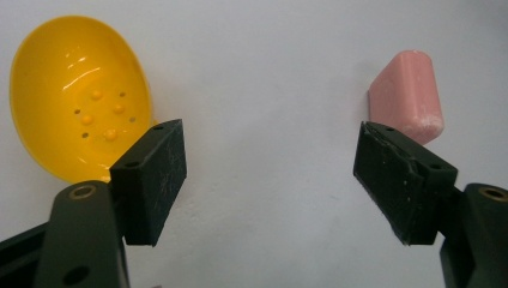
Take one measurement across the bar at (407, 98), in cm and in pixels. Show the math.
Physical size ≈ 5.6 cm
Edge pixels: (368, 106), (437, 93)
Apparent size = √((437 − 368)² + (106 − 93)²) = 70 px
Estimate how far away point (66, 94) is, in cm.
17.7
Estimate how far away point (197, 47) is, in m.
0.25
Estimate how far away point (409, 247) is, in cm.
19.0
